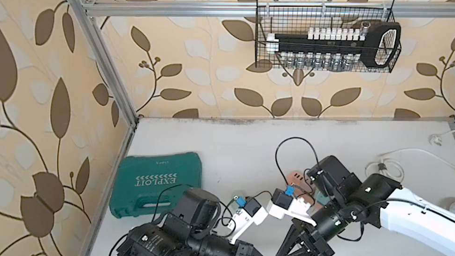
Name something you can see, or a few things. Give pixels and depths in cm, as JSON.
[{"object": "green plastic tool case", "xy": [140, 186], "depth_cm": 99.5}, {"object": "black white socket set", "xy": [374, 44], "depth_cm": 85.5}]
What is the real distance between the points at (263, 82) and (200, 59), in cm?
21.1
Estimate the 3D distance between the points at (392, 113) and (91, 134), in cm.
99.9
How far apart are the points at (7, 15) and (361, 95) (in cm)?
97.2
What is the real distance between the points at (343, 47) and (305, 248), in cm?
49.4
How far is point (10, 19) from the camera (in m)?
0.717
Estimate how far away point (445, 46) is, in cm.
103.7
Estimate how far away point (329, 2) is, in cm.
93.3
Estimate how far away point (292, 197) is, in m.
0.636
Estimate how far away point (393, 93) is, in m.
1.173
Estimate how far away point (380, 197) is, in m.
0.565
